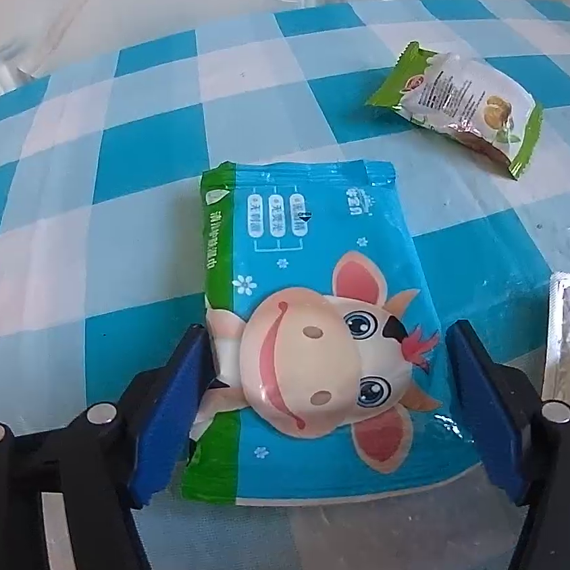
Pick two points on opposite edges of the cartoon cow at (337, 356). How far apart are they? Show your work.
True size ≈ 5.6 cm
Endpoints: (211, 333), (411, 370)
Apparent size = √((411 − 211)² + (370 − 333)²) = 203 px
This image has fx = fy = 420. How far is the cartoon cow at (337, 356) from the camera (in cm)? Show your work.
Distance = focal length × true size / apparent size = 420 × 5.6 / 203 = 11.6 cm
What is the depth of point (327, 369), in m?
0.106
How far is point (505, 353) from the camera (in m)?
0.121
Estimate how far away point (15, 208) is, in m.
0.161
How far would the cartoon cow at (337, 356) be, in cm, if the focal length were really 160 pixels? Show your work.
Distance = focal length × true size / apparent size = 160 × 5.6 / 203 = 4.4 cm
